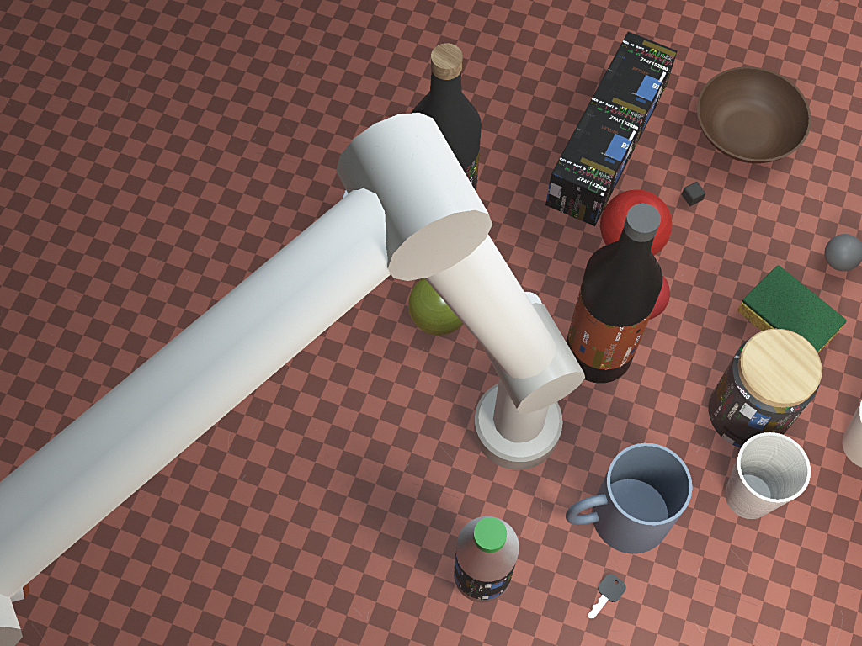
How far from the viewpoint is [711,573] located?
123.4 centimetres

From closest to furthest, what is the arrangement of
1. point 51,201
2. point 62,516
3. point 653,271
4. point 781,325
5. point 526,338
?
point 62,516, point 526,338, point 653,271, point 781,325, point 51,201

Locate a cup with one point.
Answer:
[767, 475]

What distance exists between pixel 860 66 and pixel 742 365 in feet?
1.761

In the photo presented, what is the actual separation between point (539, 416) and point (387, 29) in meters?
0.593

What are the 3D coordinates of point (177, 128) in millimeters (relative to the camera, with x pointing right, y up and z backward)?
(-309, 237, -1457)

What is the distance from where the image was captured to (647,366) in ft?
4.364

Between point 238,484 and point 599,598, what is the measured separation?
1.296 ft

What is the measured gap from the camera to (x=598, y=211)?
137.2 cm

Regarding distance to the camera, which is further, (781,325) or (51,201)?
(51,201)

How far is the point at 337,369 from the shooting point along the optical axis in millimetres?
1326

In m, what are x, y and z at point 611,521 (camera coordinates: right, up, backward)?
(0.179, -0.197, -1.186)

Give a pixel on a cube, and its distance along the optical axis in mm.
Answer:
[693,193], 1401 mm

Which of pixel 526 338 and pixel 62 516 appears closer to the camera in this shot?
pixel 62 516

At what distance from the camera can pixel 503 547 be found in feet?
3.611

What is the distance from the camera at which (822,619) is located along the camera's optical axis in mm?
1215

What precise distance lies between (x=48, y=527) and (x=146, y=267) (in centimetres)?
73.6

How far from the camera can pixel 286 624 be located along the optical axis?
1210mm

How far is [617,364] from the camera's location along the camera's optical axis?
1.277m
